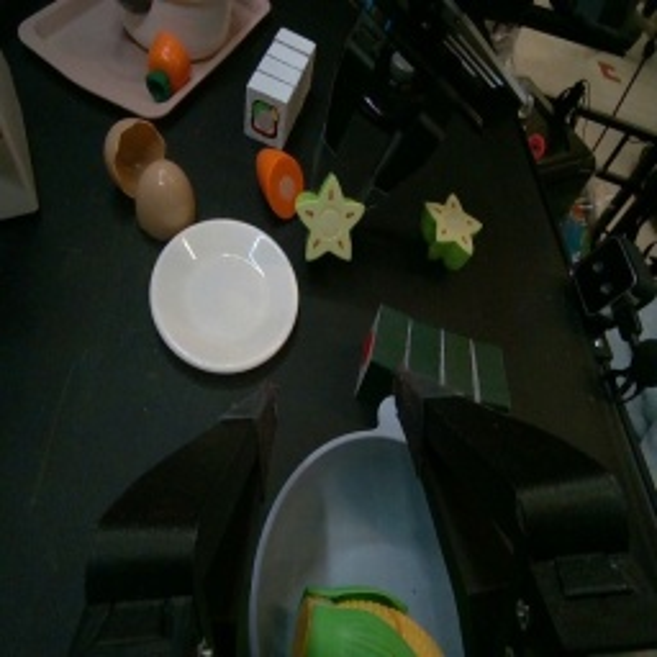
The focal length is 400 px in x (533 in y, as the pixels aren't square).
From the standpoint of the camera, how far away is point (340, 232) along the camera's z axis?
13.22 inches

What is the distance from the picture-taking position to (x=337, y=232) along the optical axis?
13.21 inches

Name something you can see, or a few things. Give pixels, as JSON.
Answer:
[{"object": "grey-blue bowl", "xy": [309, 504]}, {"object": "green striped box", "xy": [435, 360]}, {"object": "pink tray", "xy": [91, 55]}, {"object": "plate", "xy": [221, 291]}]

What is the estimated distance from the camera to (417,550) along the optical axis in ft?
0.720
